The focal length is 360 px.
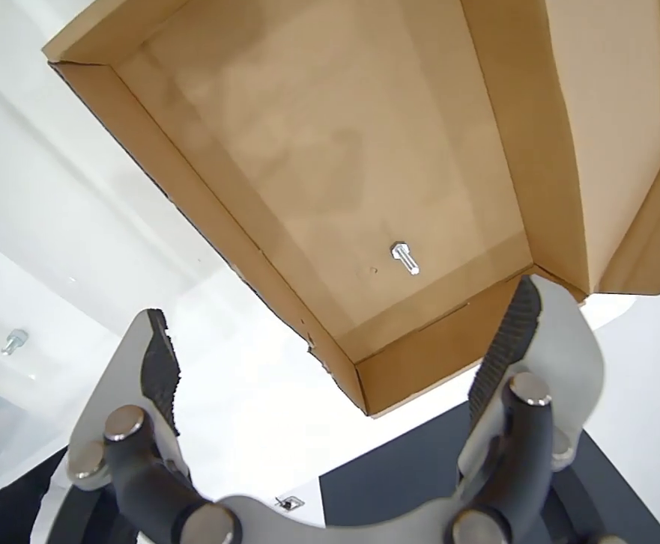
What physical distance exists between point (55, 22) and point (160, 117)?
69mm

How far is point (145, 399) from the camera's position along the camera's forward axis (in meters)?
0.086

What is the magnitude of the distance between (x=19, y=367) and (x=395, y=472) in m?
0.933

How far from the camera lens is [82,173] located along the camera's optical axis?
243mm

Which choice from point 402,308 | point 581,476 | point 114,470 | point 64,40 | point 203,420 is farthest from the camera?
point 581,476

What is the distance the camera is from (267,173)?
0.258 metres

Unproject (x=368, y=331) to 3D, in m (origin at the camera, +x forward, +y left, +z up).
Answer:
(0.343, -0.031, -0.058)

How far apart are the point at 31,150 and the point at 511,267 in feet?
1.240

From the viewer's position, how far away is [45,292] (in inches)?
10.97

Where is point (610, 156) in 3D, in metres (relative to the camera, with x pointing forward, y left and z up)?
(0.258, -0.209, 0.087)

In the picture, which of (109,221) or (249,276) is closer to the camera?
(249,276)

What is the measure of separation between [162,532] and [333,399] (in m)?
0.348

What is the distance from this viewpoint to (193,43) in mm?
216

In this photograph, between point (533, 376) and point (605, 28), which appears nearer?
point (533, 376)

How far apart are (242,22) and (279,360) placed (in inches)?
10.58

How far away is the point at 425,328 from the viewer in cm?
34.9

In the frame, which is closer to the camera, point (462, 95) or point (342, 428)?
point (462, 95)

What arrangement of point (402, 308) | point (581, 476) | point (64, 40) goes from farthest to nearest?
point (581, 476) > point (402, 308) > point (64, 40)

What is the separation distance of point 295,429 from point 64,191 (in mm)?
314

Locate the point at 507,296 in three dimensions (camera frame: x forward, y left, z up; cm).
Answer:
(32.5, -16.1, -2.3)

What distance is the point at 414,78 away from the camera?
0.243 m

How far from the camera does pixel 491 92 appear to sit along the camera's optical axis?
0.818 feet

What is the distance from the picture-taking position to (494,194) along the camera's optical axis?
0.294 m
